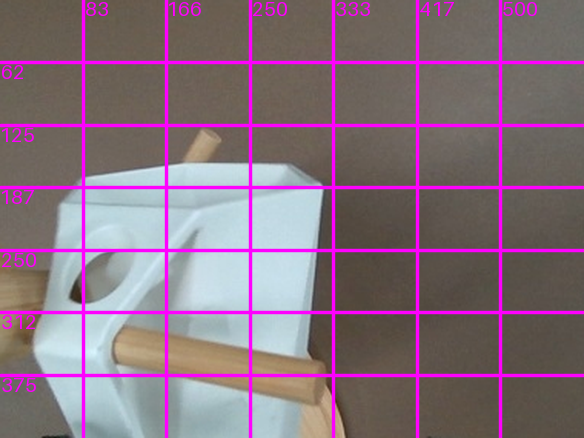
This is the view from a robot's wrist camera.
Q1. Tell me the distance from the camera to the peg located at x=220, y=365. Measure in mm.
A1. 129 millimeters

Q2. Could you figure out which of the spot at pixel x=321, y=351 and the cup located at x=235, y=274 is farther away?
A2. The spot at pixel x=321, y=351

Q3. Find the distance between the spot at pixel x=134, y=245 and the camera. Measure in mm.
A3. 150 millimeters

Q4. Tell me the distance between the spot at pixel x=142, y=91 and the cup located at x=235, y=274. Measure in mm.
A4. 292 millimeters

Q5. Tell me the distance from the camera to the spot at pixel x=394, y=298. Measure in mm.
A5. 409 millimeters

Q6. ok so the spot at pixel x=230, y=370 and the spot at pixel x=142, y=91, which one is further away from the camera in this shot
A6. The spot at pixel x=142, y=91

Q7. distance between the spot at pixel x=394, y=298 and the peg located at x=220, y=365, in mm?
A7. 294 millimeters

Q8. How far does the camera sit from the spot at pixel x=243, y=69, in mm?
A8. 420 millimeters

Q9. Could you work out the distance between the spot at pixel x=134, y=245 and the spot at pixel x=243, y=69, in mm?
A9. 292 millimeters

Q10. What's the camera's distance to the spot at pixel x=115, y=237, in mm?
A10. 152 millimeters

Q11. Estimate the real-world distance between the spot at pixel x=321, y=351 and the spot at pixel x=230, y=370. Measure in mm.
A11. 284 millimeters

